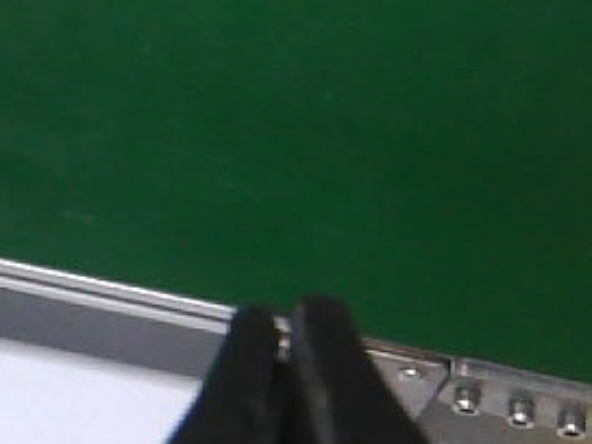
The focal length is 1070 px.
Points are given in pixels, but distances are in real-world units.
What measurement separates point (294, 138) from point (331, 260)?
3.9 centimetres

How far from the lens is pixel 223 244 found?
0.30m

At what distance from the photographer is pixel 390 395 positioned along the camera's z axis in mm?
95

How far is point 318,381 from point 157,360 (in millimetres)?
250

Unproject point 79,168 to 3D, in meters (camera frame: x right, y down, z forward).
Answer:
(-0.061, -0.015, 0.303)

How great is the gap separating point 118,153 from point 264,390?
0.719ft

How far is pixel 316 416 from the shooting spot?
91 millimetres

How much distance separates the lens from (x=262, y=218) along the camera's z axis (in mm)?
302

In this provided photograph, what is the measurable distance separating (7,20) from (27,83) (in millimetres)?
23

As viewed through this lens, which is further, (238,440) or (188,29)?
(188,29)

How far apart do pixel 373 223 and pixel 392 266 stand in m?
0.01

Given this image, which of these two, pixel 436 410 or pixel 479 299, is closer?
pixel 479 299

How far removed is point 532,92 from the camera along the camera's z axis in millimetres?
326

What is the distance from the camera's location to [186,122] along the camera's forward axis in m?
0.31

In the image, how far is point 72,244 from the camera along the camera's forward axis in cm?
29.3

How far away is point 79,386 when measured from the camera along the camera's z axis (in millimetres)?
348

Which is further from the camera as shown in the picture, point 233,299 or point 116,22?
point 116,22

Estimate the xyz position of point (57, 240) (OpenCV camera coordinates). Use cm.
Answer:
(-6.5, 0.5, 29.3)

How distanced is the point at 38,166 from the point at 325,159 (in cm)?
8.2

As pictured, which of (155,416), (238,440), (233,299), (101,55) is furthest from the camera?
(155,416)

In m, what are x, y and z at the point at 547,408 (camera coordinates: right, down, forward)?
(0.067, 0.049, 0.296)

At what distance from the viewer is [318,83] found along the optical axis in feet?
1.05

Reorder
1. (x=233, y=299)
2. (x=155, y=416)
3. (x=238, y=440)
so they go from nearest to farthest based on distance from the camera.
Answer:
1. (x=238, y=440)
2. (x=233, y=299)
3. (x=155, y=416)
